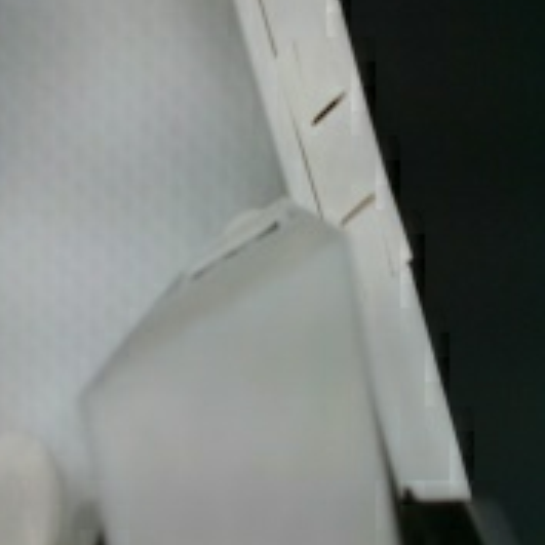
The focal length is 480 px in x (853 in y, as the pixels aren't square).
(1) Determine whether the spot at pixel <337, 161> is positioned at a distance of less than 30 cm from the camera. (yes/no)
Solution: yes
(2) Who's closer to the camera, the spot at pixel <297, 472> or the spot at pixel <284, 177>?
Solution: spot at pixel <297, 472>
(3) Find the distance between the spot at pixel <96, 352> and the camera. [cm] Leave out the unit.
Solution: 17.9
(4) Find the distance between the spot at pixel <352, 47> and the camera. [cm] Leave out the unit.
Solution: 17.1
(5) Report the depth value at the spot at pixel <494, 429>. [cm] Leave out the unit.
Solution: 18.2
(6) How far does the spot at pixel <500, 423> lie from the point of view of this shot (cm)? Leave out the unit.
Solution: 18.2
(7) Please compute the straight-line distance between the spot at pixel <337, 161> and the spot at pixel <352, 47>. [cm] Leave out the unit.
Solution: 3.6
